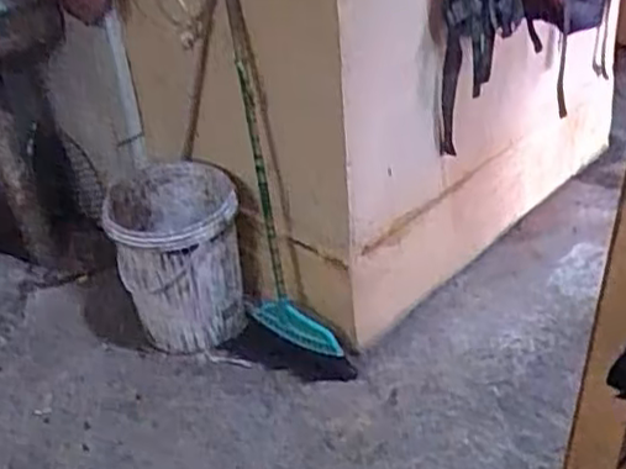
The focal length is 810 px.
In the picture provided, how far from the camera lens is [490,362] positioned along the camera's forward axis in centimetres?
175.1

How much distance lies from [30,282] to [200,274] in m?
0.55

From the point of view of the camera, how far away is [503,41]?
173.1cm

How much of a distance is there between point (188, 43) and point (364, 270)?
583 millimetres

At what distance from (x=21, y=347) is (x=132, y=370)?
0.29 metres

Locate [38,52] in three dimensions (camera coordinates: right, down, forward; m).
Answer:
(-0.665, -0.442, 1.934)

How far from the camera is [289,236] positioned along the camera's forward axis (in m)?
1.66

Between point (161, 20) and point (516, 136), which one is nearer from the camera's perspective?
point (161, 20)

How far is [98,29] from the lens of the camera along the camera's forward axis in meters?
1.76

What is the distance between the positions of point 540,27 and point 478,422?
0.84 meters

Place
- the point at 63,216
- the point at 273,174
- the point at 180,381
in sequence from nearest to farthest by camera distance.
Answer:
the point at 273,174, the point at 180,381, the point at 63,216

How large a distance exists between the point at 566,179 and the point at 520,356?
0.73m

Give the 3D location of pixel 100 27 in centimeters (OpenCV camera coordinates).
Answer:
(-46.2, -45.0, 174.0)

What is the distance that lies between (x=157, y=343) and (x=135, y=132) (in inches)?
18.73

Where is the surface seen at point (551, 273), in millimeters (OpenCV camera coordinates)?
(547, 89, 1888)

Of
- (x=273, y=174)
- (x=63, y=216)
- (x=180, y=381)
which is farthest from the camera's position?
(x=63, y=216)

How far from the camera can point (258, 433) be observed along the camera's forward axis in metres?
1.61

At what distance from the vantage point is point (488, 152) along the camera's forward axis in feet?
6.43

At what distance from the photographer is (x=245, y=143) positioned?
5.199 ft

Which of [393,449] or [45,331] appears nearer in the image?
[393,449]

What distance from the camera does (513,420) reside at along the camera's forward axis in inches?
64.91

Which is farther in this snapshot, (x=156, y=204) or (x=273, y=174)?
(x=156, y=204)

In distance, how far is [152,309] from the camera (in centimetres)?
173.5
